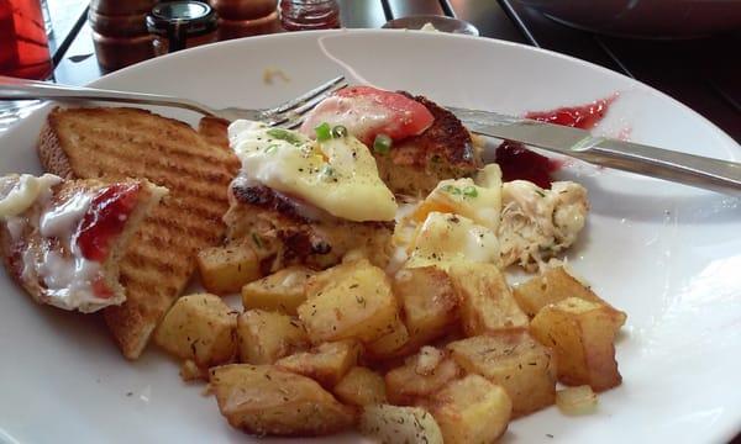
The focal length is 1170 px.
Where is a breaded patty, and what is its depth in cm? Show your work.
Position in the image: (299, 230)
Edge pixels: (226, 213), (389, 252)
Apparent size = sqrt((389 - 226)^2 + (252 - 213)^2) = 168 px
Physical size ≈ 6.8 cm
Depth = focal length * physical size / apparent size = 1170 * 6.8 / 168 = 47.4 cm
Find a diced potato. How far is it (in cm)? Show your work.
Position in the image: (277, 402)
Edge pixels: (210, 385), (353, 422)
Apparent size = sqrt((353 - 210)^2 + (422 - 385)^2) = 148 px
Physical size ≈ 5.0 cm
Depth = focal length * physical size / apparent size = 1170 * 5.0 / 148 = 39.5 cm
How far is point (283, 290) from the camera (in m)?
0.446
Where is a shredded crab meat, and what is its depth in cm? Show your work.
Position in the image: (540, 221)
Edge pixels: (502, 253), (581, 185)
Apparent size = sqrt((581 - 502)^2 + (253 - 185)^2) = 104 px
Physical size ≈ 4.4 cm
Depth = focal length * physical size / apparent size = 1170 * 4.4 / 104 = 49.5 cm
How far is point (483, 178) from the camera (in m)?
0.527
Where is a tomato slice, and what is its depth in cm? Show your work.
Position in the image: (371, 114)
Edge pixels: (311, 112), (434, 117)
Apparent size = sqrt((434 - 311)^2 + (117 - 112)^2) = 123 px
Physical size ≈ 5.6 cm
Depth = focal length * physical size / apparent size = 1170 * 5.6 / 123 = 53.3 cm
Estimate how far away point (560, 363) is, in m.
0.420
